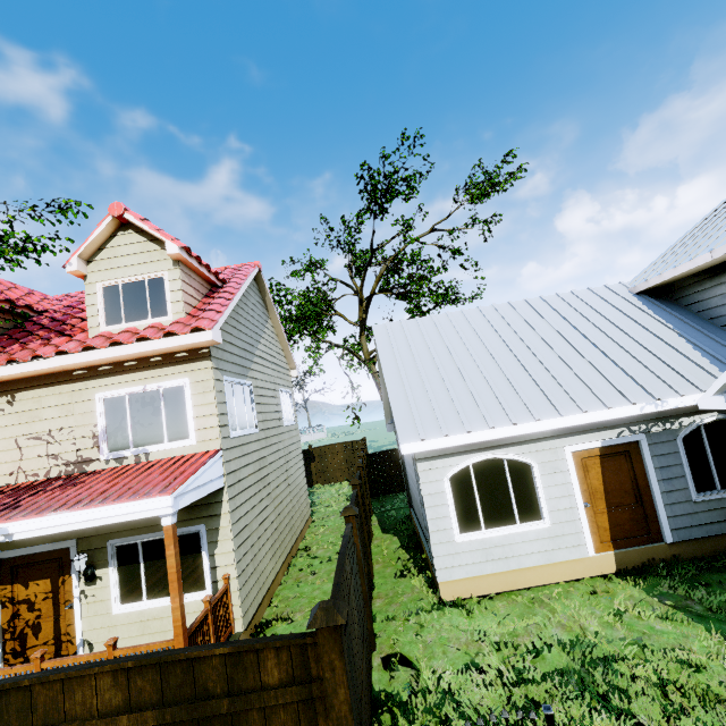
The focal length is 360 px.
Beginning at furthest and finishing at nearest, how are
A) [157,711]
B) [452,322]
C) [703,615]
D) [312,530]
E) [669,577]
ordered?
[312,530], [452,322], [669,577], [703,615], [157,711]

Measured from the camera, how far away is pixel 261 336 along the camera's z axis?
39.5 feet

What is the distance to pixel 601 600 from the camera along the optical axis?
6.70 m

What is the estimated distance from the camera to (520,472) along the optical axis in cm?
775

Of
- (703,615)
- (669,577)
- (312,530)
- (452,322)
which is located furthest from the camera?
(312,530)

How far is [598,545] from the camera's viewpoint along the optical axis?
7535 mm

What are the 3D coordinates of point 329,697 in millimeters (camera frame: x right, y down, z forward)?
(-300, 2995, 3254)

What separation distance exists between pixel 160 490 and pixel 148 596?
334cm

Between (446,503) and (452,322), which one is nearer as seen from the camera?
(446,503)

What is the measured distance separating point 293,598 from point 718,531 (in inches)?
368

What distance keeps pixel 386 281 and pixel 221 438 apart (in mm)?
21309

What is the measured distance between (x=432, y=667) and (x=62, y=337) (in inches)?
381

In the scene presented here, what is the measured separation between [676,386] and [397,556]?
25.8 ft

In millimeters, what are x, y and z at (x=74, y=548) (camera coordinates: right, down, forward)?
(-5816, 3736, 7312)

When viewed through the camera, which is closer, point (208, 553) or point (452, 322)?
point (208, 553)

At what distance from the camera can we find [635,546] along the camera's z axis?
7516 millimetres

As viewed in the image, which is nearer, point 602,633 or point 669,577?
point 602,633

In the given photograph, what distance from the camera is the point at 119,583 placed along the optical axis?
7.28 metres

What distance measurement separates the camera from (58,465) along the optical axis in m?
7.54

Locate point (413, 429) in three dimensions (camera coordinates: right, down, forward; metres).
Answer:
(1.06, 1.39, 7.63)

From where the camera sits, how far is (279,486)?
11.2m

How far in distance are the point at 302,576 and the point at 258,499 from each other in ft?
8.90

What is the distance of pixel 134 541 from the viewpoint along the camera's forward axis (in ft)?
24.1
